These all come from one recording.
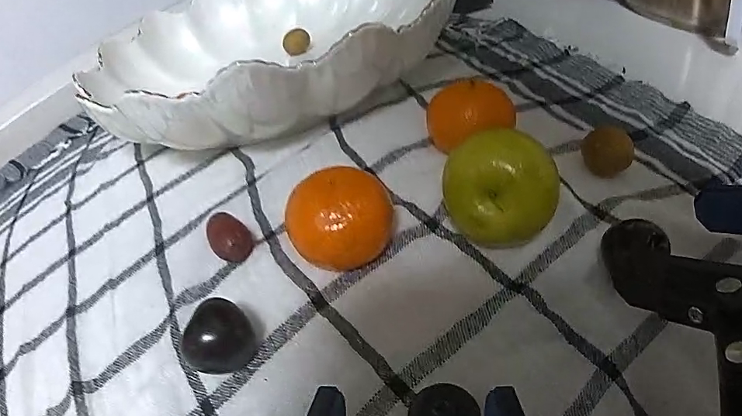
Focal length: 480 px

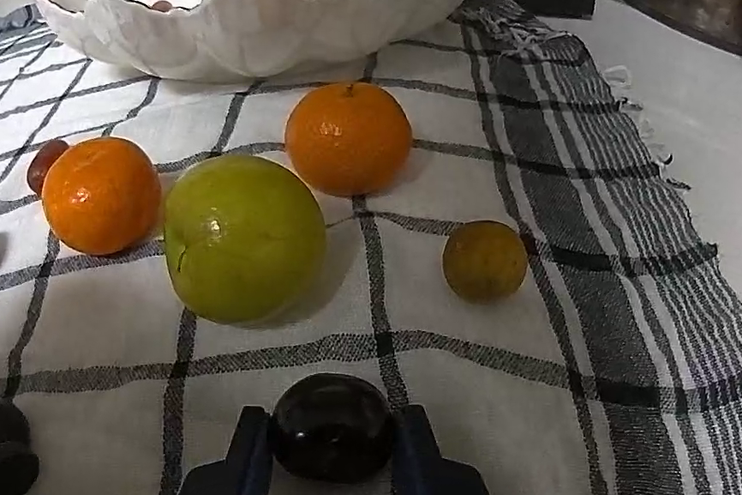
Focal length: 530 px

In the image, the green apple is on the left.
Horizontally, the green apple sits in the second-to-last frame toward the right.
